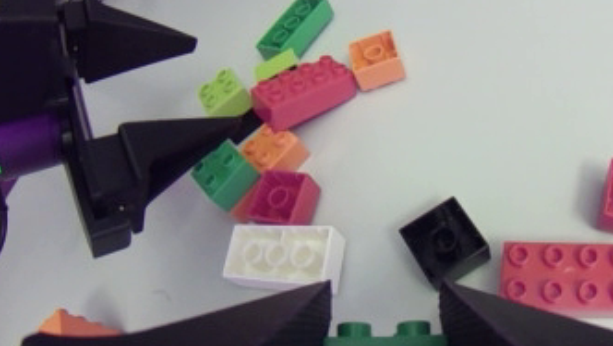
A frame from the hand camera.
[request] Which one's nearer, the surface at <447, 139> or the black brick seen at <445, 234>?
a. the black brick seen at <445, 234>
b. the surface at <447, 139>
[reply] a
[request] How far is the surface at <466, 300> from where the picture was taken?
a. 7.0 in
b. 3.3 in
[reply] b
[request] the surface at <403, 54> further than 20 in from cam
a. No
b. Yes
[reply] a
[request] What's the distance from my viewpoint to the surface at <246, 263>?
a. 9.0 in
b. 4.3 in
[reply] a
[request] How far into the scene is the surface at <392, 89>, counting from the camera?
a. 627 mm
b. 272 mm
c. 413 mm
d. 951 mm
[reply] b
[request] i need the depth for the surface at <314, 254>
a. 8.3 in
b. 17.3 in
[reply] a
